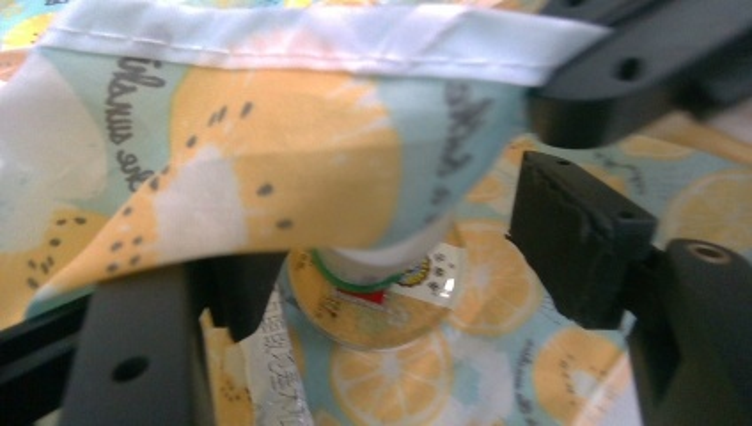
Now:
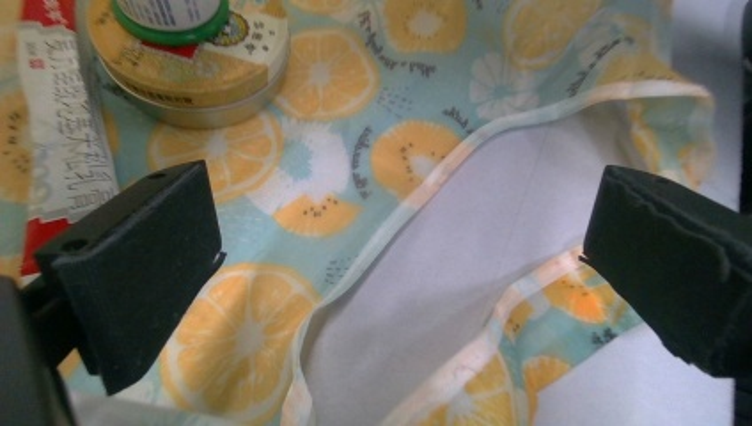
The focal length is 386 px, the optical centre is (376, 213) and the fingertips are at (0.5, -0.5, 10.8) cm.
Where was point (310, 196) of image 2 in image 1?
[479, 424]
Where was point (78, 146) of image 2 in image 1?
[289, 404]
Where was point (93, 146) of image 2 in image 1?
[299, 401]
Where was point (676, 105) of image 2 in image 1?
out of view
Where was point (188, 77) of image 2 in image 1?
[381, 327]
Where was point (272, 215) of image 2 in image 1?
out of view
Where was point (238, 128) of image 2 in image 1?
[409, 346]
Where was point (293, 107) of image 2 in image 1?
[457, 317]
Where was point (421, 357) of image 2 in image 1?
out of view
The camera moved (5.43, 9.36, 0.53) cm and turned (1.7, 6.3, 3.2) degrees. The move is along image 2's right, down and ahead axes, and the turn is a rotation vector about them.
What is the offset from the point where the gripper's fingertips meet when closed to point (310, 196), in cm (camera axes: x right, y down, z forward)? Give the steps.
In image 1: (479, 424)
Lens distortion: small
Without the rotation = (479, 424) rotated by (-1.7, -6.3, -3.2) degrees = (448, 429)
Disparity in y = 429 - 196 = 233 px
Pixels from centre = 429 - 213 = 216 px
Depth = (focal length · move down - pixels from centre · move ahead) / disparity = (386 · 9.36 - 216 · 0.53) / 233 = (3612.96 - 114.48) / 233 = 3498.48 / 233 = 15.0 cm
Right of the camera = (x - centre x) · depth / focal length = (310 - 376) · 15.0 / 386 = -2.6 cm
Down from the camera = (y - centre y) · depth / focal length = (196 - 213) · 15.0 / 386 = -0.7 cm
From the fingertips = (right, down, depth) - fingertips = (-2.6, -0.7, 15.0) - (0.5, -0.5, 10.8) = (-3.1, -0.2, 4.2) cm
Would closing now pinch that exact spot? no
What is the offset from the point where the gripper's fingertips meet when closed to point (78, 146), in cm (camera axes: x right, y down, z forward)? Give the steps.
In image 1: (289, 404)
Lens distortion: small
Without the rotation = (289, 404) rotated by (-1.7, -6.3, -3.2) degrees = (253, 431)
Disparity in y = 431 - 146 = 285 px
Pixels from centre = 431 - 213 = 218 px
Depth = (focal length · move down - pixels from centre · move ahead) / disparity = (386 · 9.36 - 218 · 0.53) / 285 = (3612.96 - 115.54) / 285 = 3497.42 / 285 = 12.3 cm
Right of the camera = (x - centre x) · depth / focal length = (78 - 376) · 12.3 / 386 = -9.5 cm
Down from the camera = (y - centre y) · depth / focal length = (146 - 213) · 12.3 / 386 = -2.1 cm
From the fingertips = (right, down, depth) - fingertips = (-9.5, -2.1, 12.3) - (0.5, -0.5, 10.8) = (-10.0, -1.6, 1.5) cm
Would closing now pinch that exact spot? no
